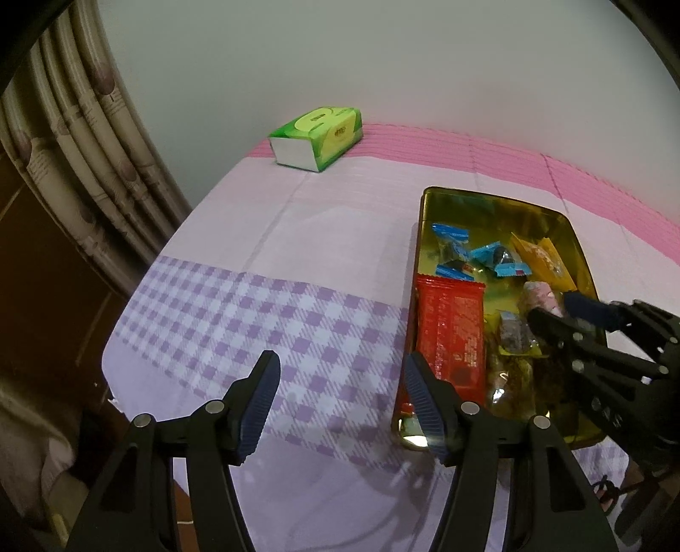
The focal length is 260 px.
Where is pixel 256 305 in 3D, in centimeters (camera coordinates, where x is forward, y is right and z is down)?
(24.2, -8.1, 1.8)

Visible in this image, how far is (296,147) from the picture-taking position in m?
0.342

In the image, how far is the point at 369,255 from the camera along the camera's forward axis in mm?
259

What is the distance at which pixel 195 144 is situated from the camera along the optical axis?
0.603m

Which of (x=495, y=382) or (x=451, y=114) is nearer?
(x=495, y=382)

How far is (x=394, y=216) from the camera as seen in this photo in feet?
0.944

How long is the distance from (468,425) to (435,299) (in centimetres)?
13.3

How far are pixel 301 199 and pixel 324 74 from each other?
0.299 m

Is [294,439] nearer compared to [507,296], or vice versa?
[294,439]

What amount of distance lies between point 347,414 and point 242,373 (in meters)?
0.095

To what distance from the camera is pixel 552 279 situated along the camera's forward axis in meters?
0.184

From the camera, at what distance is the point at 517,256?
0.676 ft

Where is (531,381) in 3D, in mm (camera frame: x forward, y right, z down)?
(149, 144, 71)

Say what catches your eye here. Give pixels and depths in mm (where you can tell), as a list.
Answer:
- gold tin [425,212]
- red packet [451,331]: 173 mm
- pink-and-white snack [542,297]: 149 mm
- brown cabinet [38,272]
- green tissue pack [317,138]: 321 mm

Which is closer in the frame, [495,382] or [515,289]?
[495,382]

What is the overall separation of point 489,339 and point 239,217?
32.3 cm

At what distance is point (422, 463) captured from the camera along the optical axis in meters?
0.150

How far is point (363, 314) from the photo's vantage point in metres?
0.223
